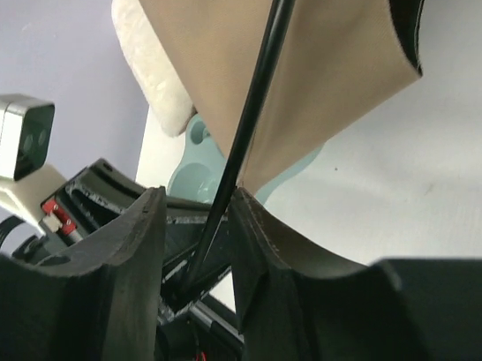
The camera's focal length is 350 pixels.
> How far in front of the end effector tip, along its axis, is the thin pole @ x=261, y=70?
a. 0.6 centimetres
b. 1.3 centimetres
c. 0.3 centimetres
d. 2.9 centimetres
d. 2.9 centimetres
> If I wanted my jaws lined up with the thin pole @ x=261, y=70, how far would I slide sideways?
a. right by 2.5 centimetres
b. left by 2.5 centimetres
a. right by 2.5 centimetres
